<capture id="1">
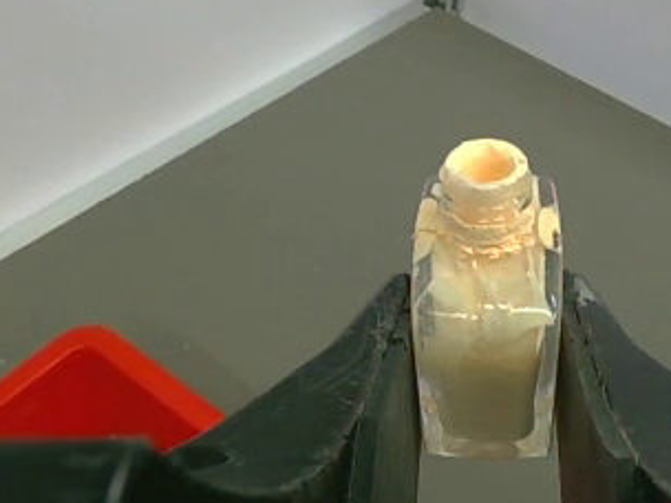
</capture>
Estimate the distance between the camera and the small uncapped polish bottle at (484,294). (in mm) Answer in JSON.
{"result_mm": 112}

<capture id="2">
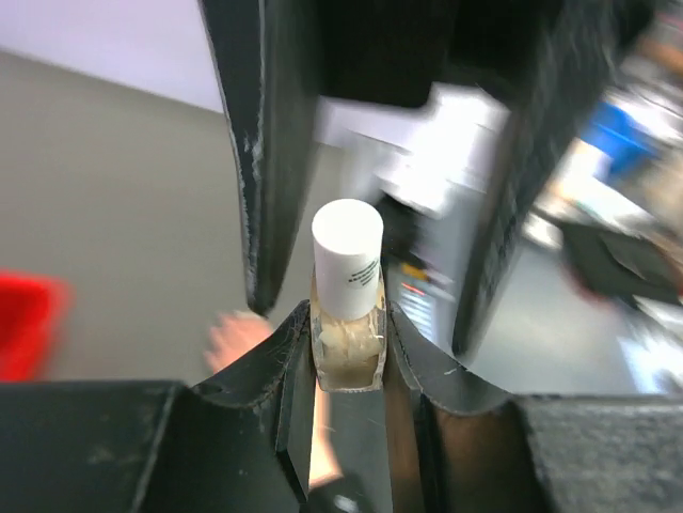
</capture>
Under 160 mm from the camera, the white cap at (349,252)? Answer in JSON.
{"result": true}

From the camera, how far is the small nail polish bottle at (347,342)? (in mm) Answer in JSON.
{"result_mm": 110}

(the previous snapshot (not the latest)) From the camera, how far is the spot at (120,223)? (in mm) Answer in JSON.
{"result_mm": 621}

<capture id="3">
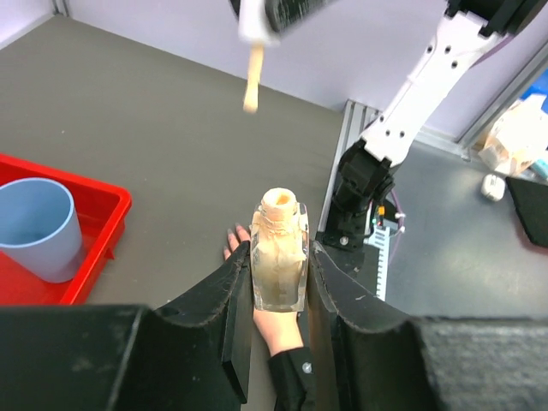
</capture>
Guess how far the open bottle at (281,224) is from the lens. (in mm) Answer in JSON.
{"result_mm": 112}

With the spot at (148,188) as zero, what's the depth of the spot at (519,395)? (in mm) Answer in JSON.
{"result_mm": -522}

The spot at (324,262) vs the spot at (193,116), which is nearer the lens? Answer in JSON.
{"result": "spot at (324,262)"}

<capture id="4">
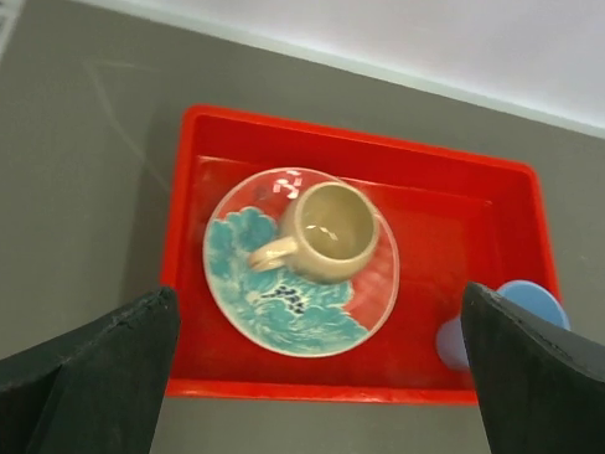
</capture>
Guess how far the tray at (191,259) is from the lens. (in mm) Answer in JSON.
{"result_mm": 518}

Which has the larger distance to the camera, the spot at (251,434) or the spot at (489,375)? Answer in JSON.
{"result": "spot at (251,434)"}

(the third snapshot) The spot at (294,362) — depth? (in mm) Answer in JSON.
{"result_mm": 396}

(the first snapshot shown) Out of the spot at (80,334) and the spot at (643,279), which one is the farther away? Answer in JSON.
{"result": "spot at (643,279)"}

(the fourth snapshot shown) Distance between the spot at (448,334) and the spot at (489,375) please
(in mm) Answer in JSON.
{"result_mm": 432}

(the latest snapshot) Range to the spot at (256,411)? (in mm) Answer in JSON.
{"result_mm": 485}

